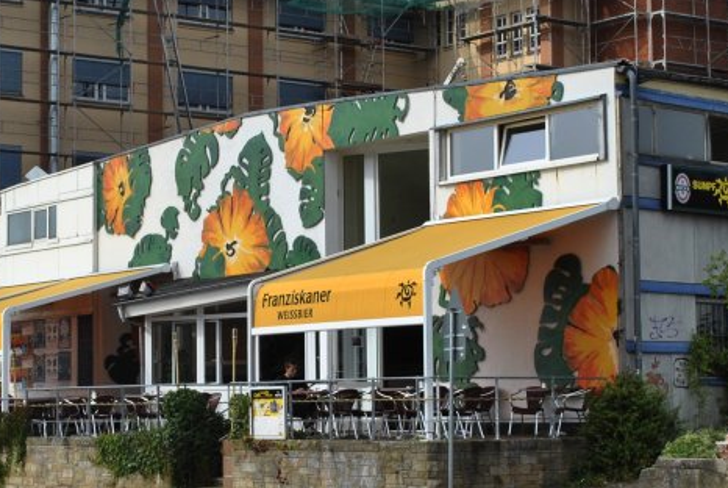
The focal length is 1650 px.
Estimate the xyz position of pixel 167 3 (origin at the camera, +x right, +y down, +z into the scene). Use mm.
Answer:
(-6550, -8013, 55038)

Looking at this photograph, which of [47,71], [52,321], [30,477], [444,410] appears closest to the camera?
[444,410]

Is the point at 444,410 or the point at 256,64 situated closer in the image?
the point at 444,410

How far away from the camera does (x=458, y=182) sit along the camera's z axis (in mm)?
28488

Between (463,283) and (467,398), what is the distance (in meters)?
3.95

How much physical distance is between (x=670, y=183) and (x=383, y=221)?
22.6ft

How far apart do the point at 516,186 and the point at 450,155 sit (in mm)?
1862

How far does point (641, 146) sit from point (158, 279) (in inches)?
538

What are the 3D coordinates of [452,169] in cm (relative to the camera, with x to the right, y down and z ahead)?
(153, -129, 2888)

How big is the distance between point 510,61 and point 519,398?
31939mm

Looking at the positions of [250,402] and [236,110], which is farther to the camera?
[236,110]

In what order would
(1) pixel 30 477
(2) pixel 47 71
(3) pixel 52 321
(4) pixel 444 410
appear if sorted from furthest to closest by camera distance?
(2) pixel 47 71 → (3) pixel 52 321 → (1) pixel 30 477 → (4) pixel 444 410

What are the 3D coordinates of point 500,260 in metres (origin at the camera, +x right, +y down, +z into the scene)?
(2.24, 0.27, 27.33)

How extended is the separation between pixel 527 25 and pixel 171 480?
31.3m

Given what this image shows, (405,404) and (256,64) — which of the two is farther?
(256,64)

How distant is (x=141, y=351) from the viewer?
1465 inches

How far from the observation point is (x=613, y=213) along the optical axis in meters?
25.9

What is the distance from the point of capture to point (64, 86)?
176 feet

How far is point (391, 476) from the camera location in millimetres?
23073

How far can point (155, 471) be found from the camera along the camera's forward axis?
27358 millimetres

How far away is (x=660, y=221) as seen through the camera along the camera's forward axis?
26.2m

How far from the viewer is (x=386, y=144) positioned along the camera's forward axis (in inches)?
1209

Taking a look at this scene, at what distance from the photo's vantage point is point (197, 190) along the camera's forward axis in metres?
35.6
